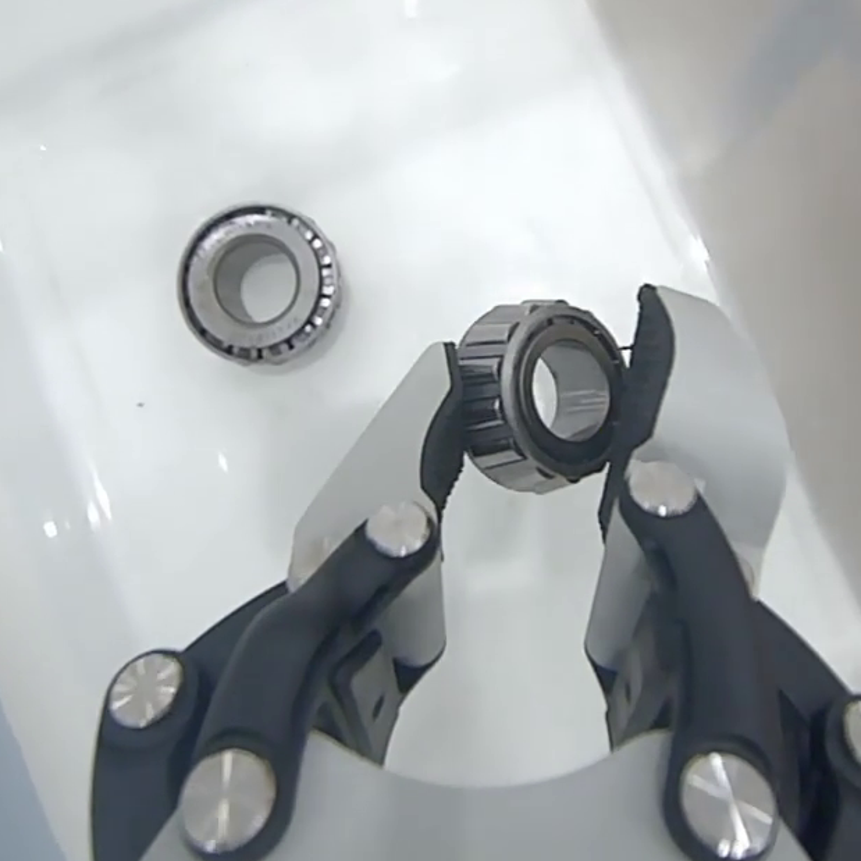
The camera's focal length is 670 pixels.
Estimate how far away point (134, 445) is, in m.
0.168
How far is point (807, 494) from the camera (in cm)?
16.2
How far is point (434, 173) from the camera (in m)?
0.171
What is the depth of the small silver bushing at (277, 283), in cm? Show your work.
Real span ≈ 3.8 cm
Opposite edges: (178, 283), (341, 283)
Apparent span = 341 − 178 = 163 px
Distance from the camera = focal length × real span ÷ apparent span = 670 × 3.8 ÷ 163 = 15.6 cm
